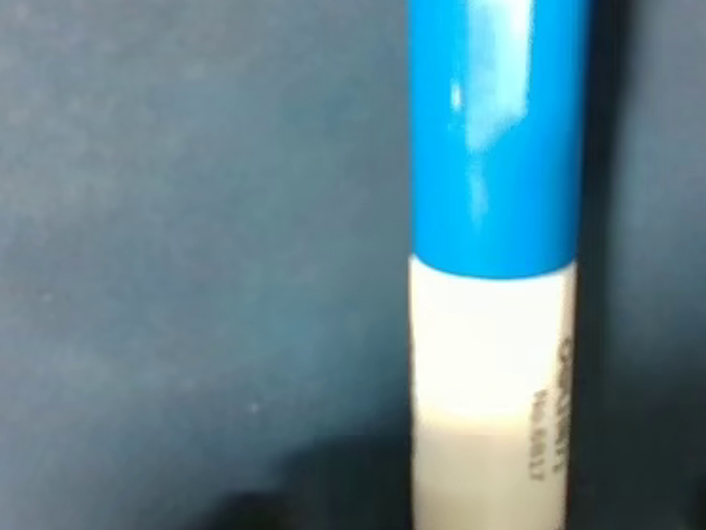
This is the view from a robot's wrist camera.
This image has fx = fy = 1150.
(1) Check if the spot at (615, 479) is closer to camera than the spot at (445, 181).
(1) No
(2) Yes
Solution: (1)
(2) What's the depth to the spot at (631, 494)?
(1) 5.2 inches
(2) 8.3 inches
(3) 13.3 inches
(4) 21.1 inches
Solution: (1)
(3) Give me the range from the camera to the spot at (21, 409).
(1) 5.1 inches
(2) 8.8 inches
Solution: (1)
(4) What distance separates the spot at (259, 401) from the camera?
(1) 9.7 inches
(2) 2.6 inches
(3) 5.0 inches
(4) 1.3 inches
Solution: (3)
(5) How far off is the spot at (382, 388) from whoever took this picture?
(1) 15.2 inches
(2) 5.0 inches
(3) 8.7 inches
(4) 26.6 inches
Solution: (2)
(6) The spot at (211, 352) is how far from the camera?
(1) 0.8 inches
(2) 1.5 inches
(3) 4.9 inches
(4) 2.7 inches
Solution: (3)
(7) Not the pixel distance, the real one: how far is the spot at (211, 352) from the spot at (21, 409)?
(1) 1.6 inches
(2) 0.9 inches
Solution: (2)
